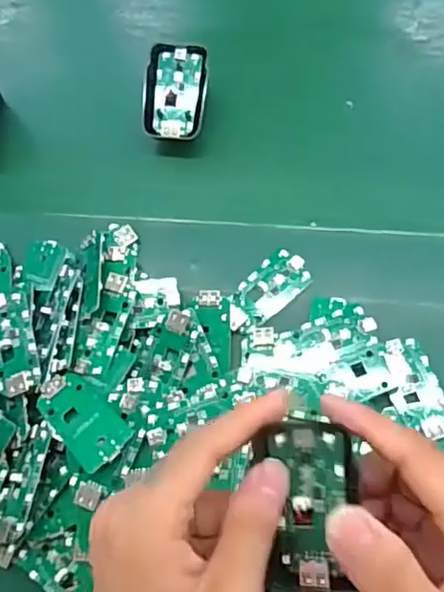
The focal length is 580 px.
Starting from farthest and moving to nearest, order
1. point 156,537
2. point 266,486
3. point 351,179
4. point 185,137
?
1. point 351,179
2. point 185,137
3. point 266,486
4. point 156,537

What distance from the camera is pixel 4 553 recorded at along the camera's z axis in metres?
0.341

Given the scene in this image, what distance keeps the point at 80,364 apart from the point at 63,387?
0.054 feet

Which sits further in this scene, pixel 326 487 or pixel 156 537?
pixel 326 487

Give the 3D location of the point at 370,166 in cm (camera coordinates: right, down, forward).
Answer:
(17.5, -15.3, 67.3)

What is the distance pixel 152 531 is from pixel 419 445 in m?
0.110

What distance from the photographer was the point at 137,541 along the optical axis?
0.215 m

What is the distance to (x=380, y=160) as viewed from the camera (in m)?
0.667

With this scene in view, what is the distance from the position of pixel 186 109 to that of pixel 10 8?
0.672 feet

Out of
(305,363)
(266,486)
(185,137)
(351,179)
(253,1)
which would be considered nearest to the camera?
(266,486)

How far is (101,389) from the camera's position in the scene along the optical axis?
1.147 ft

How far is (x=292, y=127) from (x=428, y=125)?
15.3cm

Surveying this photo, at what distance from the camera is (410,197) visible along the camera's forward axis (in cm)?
65.7

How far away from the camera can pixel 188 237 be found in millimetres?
401

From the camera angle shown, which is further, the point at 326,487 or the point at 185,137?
the point at 185,137

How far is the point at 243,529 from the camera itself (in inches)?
8.92

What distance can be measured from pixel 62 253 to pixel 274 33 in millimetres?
386

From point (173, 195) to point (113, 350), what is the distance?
0.354 meters

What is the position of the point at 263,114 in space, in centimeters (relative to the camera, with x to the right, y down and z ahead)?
(4.8, -20.9, 66.3)

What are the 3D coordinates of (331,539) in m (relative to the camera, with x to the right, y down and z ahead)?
(0.041, 0.090, 0.213)

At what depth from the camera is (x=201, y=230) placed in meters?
0.401

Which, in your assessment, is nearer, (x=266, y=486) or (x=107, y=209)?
(x=266, y=486)

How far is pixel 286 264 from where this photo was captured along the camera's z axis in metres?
0.382
